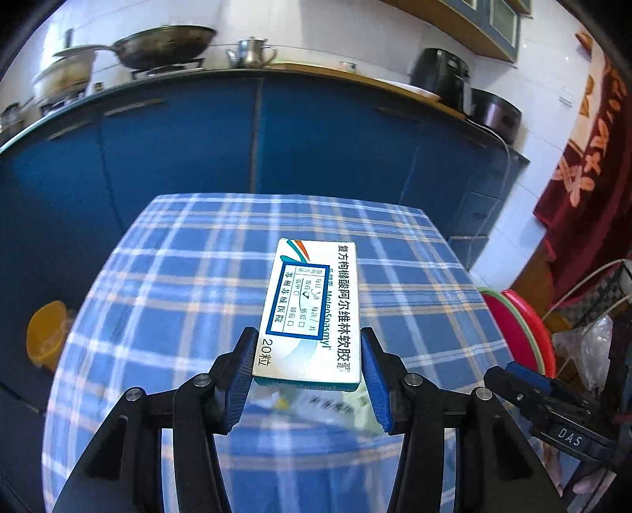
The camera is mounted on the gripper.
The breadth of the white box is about 4.8 centimetres.
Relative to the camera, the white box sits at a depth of 10.8 centimetres.
